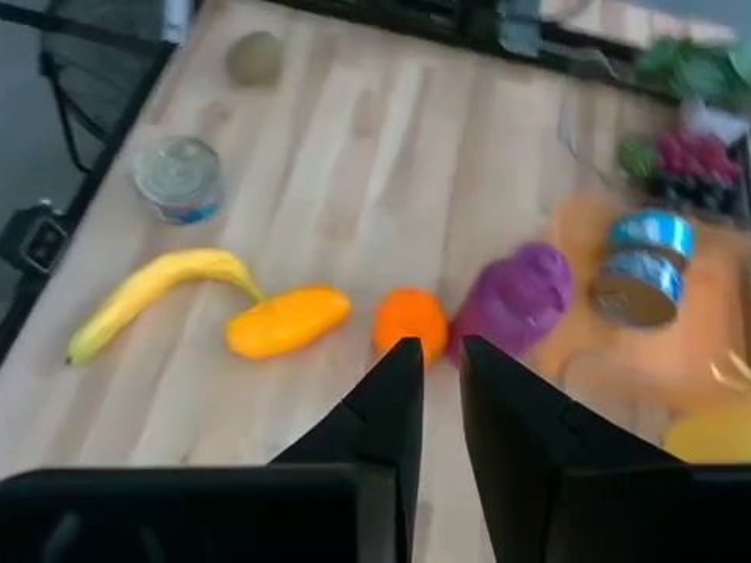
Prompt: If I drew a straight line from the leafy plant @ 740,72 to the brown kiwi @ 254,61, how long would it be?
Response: 55.2 cm

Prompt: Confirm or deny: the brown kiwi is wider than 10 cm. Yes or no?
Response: No

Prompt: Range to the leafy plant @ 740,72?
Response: 56.0 cm

